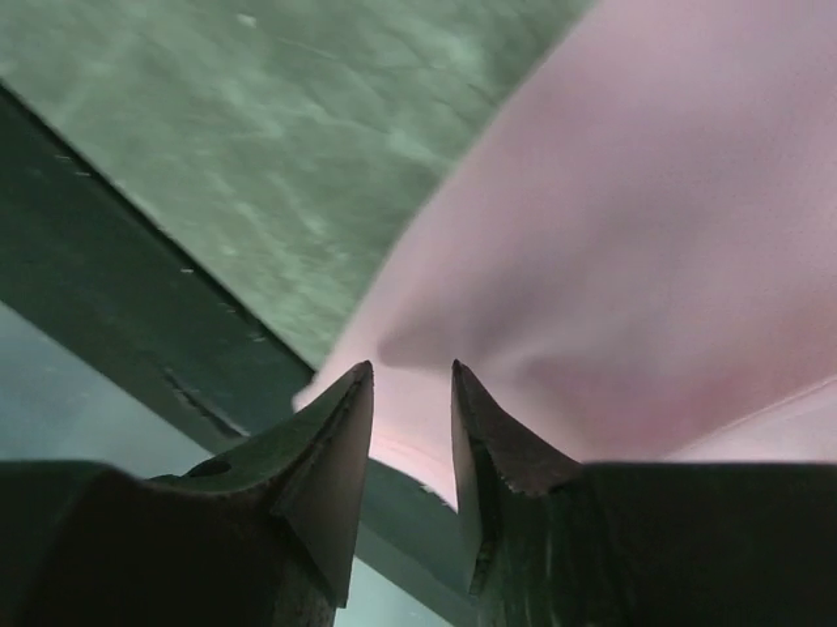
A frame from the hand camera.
(1) By how much, and which way, is the pink cloth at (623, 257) off to the side of the gripper? Report lengths in centimeters.
Solution: right by 4.9
